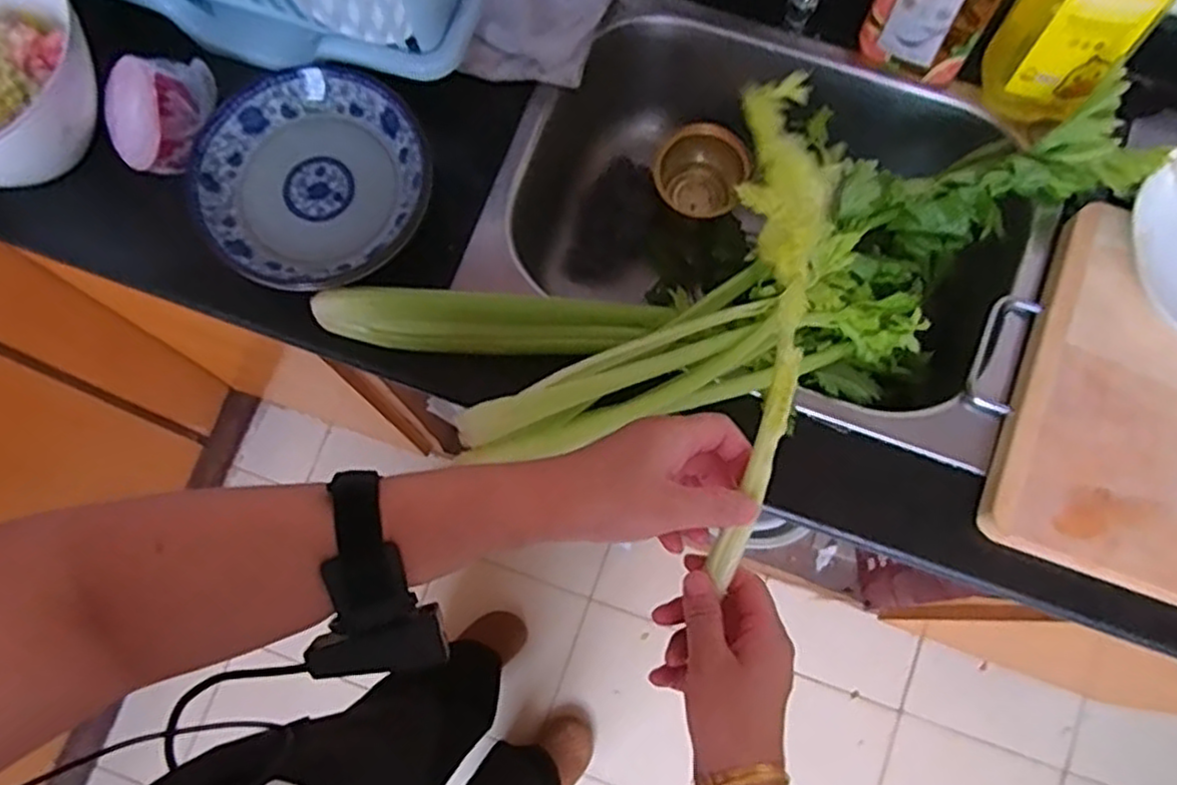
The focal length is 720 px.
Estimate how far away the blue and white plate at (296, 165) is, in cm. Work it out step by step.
Edges: (189, 179), (431, 179)
Real size ≈ 20.6 cm
Size in the image = 431 - 189 = 242 px
Depth = focal length * real size / size in the image = 720 * 20.6 / 242 = 61.3 cm
